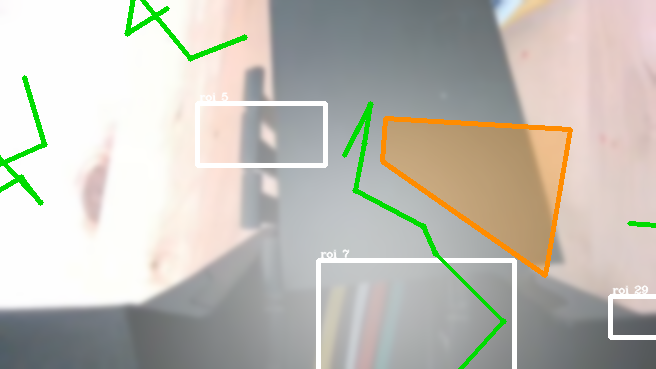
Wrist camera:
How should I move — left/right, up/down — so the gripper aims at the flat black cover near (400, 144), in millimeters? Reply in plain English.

Shift 5 millimetres right and 39 millimetres up.

